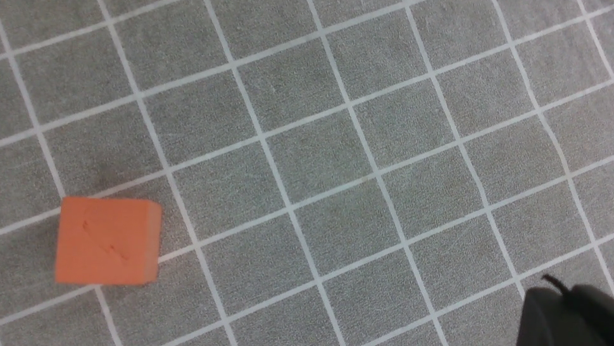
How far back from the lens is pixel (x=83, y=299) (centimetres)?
26.6 centimetres or so.
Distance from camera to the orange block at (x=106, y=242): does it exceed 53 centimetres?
nope
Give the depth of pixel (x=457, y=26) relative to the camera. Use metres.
It's about 0.307 metres away.
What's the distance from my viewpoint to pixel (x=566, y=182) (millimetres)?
Looks like 299 millimetres.
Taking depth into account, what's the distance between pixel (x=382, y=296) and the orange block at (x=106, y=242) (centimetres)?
Estimated: 13.0 centimetres.
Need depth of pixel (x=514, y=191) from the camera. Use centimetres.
Looks like 29.5 centimetres.
